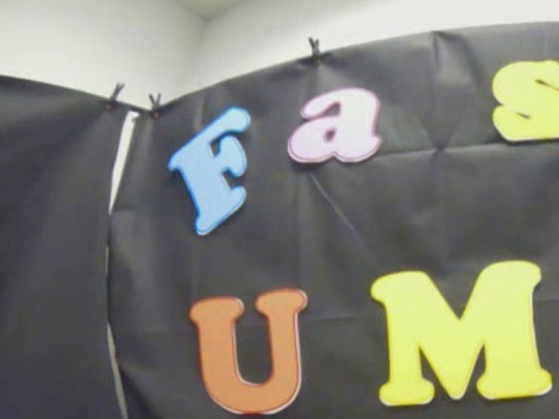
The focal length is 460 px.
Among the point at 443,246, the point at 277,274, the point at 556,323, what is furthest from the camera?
the point at 277,274

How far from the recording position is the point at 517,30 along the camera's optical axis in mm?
1028

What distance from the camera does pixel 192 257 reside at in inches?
43.38

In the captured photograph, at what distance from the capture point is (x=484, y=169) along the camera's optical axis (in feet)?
2.960

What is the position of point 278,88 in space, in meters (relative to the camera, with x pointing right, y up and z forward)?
(-0.033, 0.375, 1.217)

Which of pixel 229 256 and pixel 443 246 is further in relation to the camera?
pixel 229 256

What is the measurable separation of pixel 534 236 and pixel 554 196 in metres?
0.113

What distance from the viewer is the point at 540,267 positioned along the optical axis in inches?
30.10

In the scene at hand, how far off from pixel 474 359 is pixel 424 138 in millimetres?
574

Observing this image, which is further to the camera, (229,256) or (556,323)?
(229,256)

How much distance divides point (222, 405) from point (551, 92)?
112.8 centimetres

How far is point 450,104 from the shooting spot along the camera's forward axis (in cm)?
100.7

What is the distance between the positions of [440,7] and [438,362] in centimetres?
119.6

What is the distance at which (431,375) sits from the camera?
31.43 inches

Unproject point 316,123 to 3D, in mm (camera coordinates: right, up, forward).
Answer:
(76, 243, 1126)

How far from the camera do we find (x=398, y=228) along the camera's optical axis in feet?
3.075

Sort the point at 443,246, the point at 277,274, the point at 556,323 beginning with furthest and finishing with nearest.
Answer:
1. the point at 277,274
2. the point at 443,246
3. the point at 556,323

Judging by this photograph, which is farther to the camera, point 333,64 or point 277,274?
point 333,64

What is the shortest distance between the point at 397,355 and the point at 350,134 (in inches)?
23.28

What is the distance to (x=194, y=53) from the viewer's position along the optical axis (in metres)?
1.807

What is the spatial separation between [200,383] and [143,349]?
179 mm

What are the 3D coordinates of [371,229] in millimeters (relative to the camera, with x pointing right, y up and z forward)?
(199, -51, 964)

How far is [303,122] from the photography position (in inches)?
45.64
